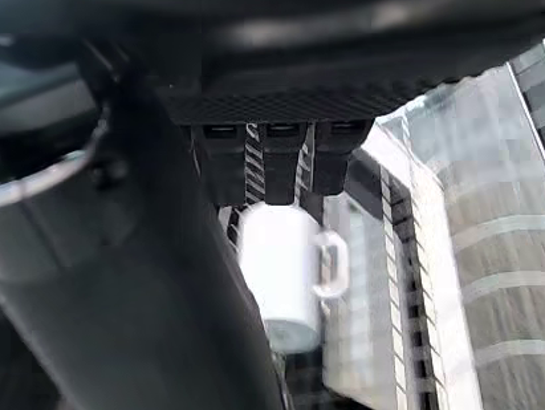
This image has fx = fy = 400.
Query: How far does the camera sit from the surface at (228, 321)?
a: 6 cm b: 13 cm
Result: a
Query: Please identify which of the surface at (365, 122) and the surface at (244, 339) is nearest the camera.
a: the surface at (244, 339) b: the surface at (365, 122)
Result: a
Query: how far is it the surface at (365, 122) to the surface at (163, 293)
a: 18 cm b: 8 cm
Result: b
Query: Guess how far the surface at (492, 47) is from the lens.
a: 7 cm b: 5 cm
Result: b
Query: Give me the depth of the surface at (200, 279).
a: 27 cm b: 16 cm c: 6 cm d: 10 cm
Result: c
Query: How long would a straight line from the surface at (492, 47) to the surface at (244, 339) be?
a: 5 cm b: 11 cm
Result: a
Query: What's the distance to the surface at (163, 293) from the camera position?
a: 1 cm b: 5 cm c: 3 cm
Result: b
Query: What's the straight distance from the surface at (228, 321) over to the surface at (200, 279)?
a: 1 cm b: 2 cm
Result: a
